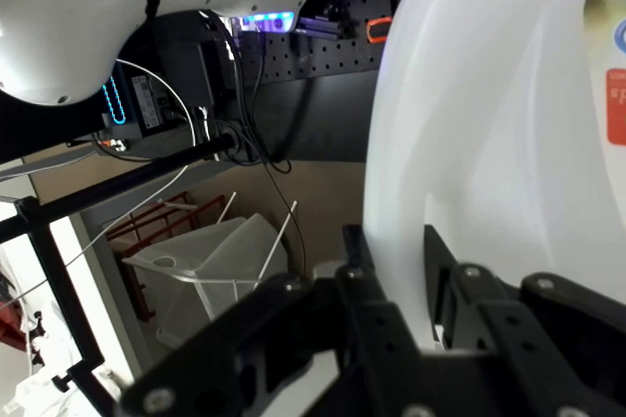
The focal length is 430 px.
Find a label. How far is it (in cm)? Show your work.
Pixel: (141, 84)
Edge pixels: (138, 76), (153, 127)
Size in the image = √((153 - 138)² + (127 - 76)²) = 53 px
Physical size ≈ 10.0 cm
Depth = focal length · physical size / size in the image = 430 · 10.0 / 53 = 81.1 cm
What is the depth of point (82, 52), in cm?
38.8
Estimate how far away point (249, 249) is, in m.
1.77
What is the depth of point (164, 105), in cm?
88.0
